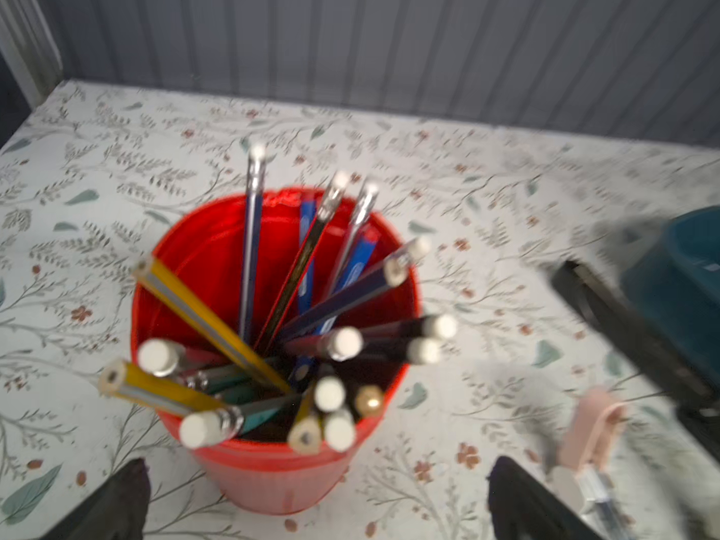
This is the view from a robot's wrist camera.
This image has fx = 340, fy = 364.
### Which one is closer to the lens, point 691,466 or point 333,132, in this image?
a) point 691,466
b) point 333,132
a)

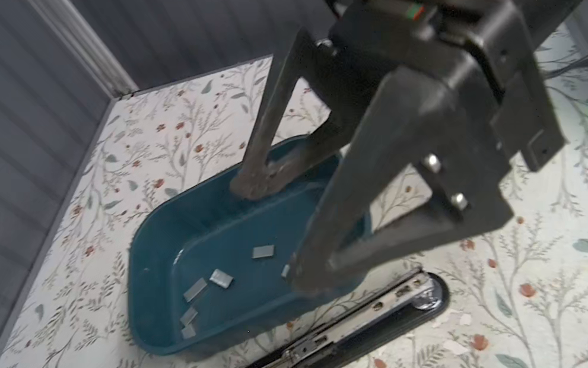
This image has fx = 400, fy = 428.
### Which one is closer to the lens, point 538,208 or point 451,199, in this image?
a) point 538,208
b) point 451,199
b)

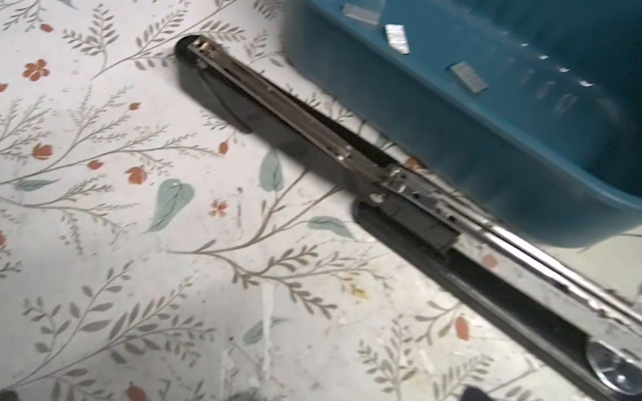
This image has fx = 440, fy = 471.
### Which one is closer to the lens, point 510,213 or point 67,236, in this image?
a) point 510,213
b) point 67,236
b)

